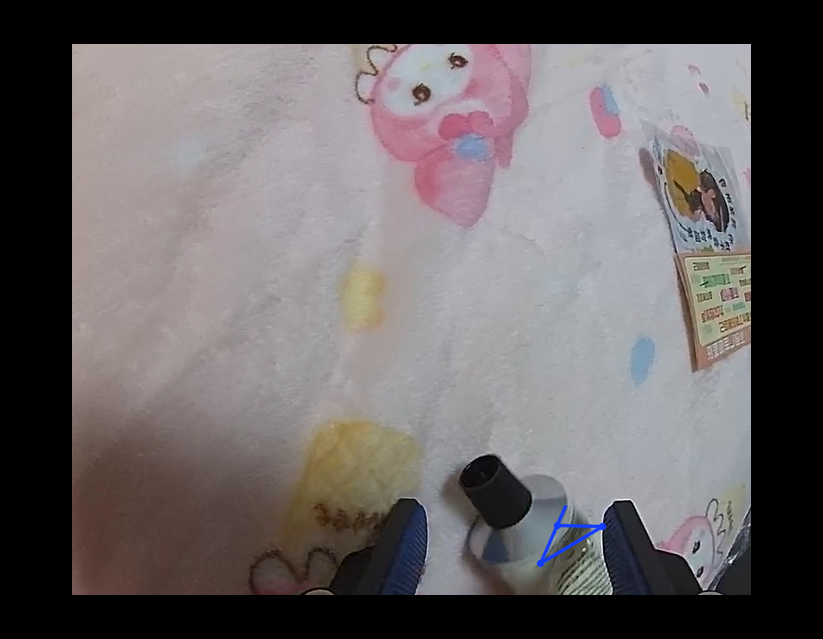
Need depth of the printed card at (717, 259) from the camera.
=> 20.9 centimeters
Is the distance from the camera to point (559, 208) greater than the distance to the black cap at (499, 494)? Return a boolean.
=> true
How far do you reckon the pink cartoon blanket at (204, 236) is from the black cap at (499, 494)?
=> 9.5 centimeters
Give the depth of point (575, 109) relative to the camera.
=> 17.3 centimeters
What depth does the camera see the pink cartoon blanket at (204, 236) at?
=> 9.7 centimeters
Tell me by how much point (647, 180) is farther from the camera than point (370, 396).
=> 7.5 centimeters
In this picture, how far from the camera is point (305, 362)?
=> 10.7 centimeters
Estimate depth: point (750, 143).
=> 27.8 centimeters
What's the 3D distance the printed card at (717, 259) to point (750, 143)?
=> 15.9 centimeters
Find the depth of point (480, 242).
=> 13.8 centimeters
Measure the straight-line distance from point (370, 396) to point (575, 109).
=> 14.2 centimeters
